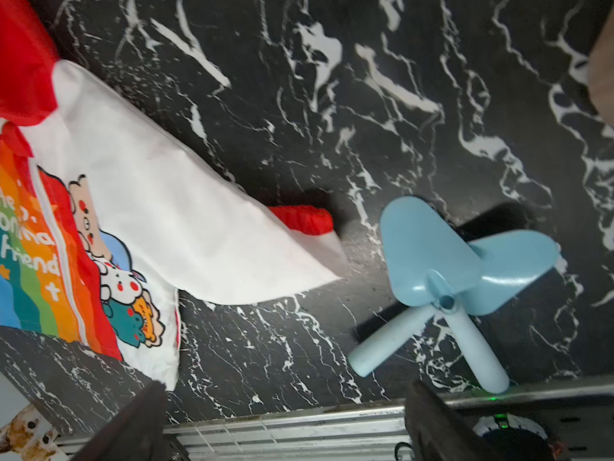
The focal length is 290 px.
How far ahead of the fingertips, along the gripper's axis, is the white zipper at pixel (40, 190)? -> 27 centimeters
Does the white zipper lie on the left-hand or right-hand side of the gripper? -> Left
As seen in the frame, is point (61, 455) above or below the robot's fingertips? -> Below
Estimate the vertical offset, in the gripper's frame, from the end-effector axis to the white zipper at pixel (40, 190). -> Down by 3 centimeters
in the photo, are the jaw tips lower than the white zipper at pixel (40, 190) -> Yes
